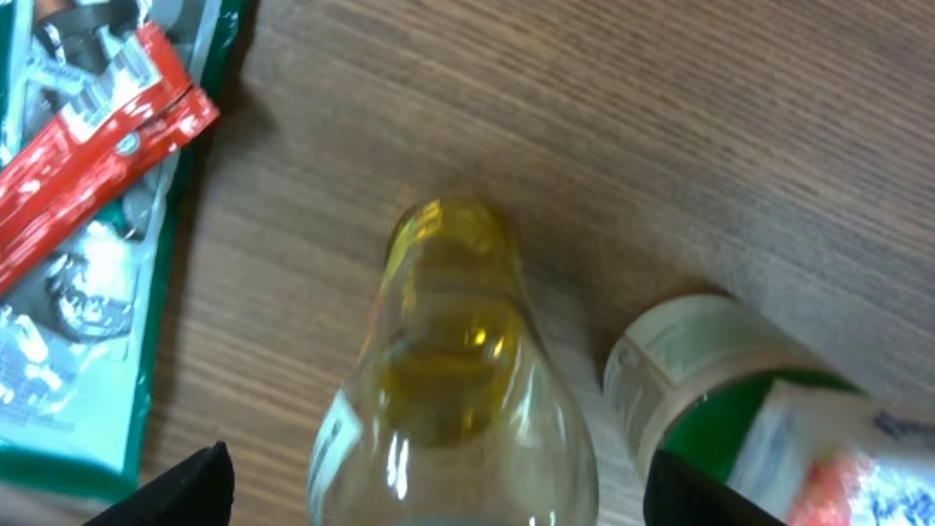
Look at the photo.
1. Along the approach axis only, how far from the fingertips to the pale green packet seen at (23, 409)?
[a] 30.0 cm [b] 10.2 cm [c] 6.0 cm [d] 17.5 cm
[b]
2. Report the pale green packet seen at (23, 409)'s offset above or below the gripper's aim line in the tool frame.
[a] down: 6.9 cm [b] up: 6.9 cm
[a]
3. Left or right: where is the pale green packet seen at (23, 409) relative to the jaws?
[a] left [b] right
[a]
